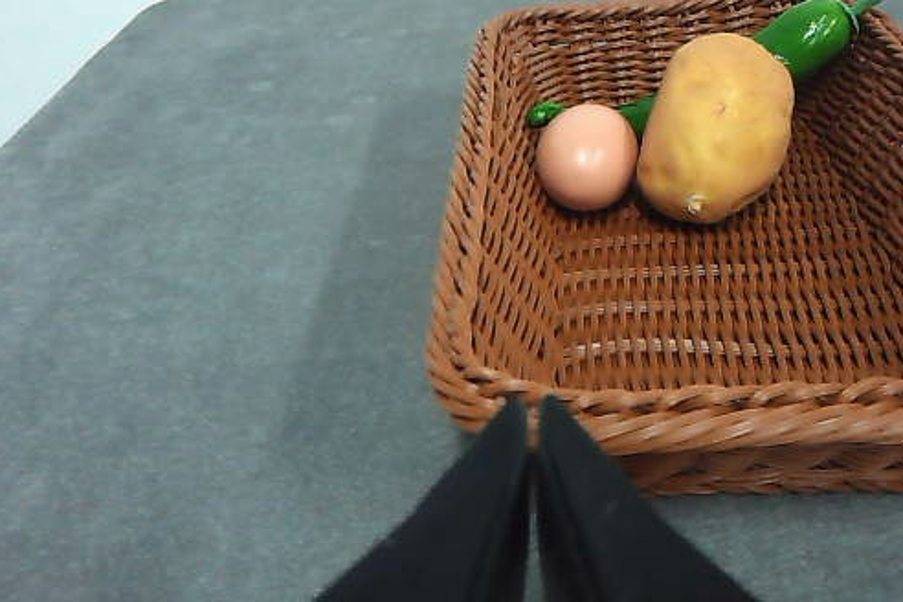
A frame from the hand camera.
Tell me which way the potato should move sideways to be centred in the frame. left
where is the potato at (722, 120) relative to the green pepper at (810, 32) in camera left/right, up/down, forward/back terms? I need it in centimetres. left 5.8 cm, down 5.0 cm, back 7.5 cm
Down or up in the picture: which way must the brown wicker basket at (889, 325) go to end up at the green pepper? up
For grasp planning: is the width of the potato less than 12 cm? yep
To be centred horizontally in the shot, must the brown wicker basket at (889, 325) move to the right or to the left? left
